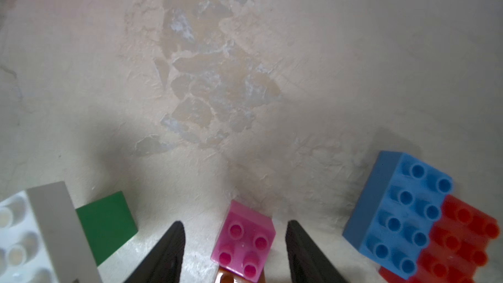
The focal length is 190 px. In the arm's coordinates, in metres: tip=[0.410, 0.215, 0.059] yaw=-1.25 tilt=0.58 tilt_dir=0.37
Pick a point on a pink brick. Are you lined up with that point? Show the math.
Pink brick: at (244, 246)
Where the gripper would land: (237, 219)
Offset right in the picture ≈ 0.004 m
Offset up in the picture ≈ -0.015 m
Picture right, in the arm's axes = (cos(yaw), sin(yaw)) = (cos(-1.25), sin(-1.25)) = (0.315, -0.949)
Picture up, in the arm's axes = (-sin(yaw), cos(yaw)) = (0.949, 0.315)
Move = offset right × picture right + offset up × picture up = 0.004 × (0.315, -0.949) + (-0.015) × (0.949, 0.315) = (-0.013, -0.009) m
Target = tip + move = (0.410, 0.215) + (-0.013, -0.009) = (0.397, 0.206) m
Length of the move = √((-0.013)² + (-0.009)²) = 0.016 m
Lined up (within 0.02 m)? 0.016 < 0.02, so yes
